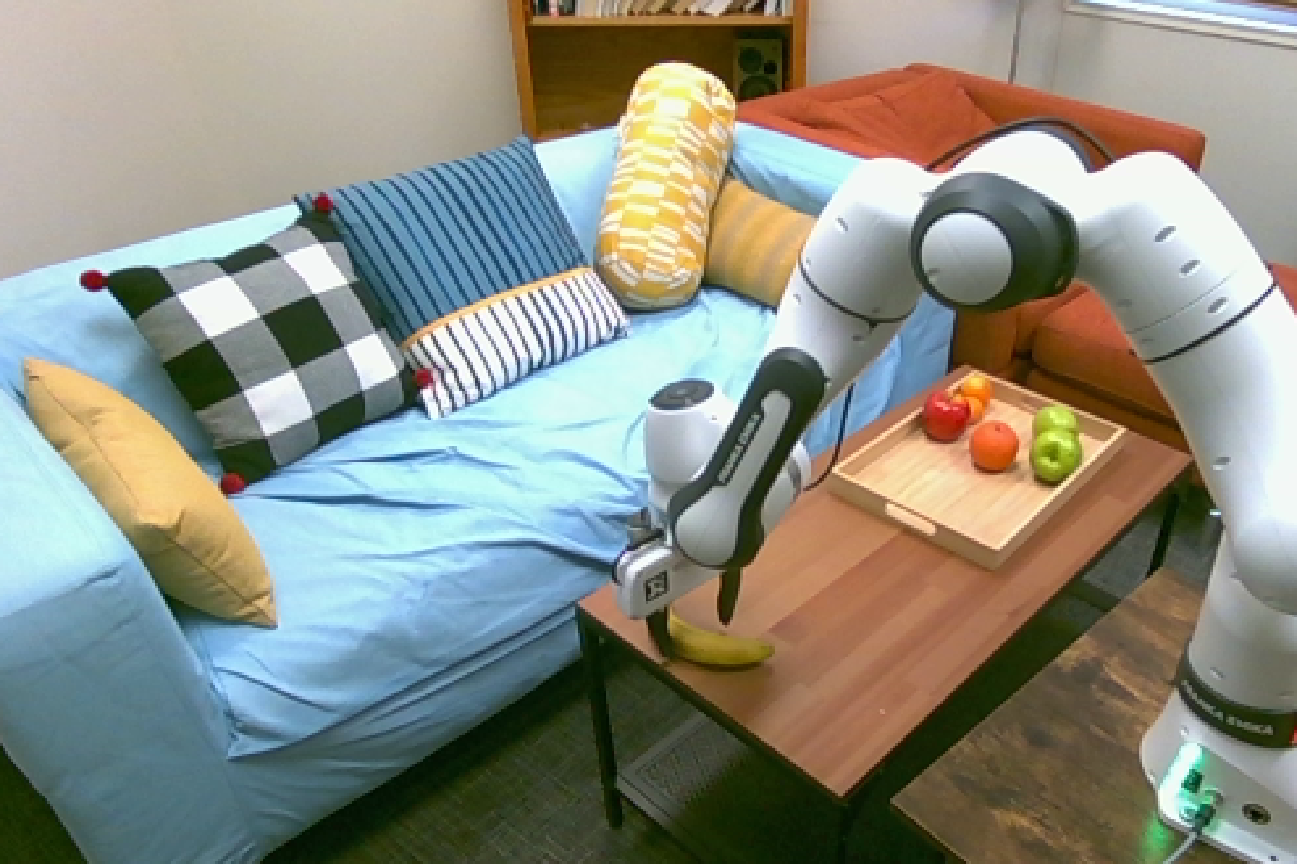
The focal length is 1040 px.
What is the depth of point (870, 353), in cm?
93.2
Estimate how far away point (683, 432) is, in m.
1.063
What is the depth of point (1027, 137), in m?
0.815
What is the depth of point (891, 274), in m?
0.870
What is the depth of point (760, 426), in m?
0.940
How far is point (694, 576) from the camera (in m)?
1.196
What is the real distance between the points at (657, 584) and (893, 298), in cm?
45.0
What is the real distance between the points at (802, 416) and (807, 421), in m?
0.008
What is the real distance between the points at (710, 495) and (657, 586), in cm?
21.6
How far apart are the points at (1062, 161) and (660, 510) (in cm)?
55.2
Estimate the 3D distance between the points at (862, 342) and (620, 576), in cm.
39.9
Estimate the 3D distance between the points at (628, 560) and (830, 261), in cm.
42.5
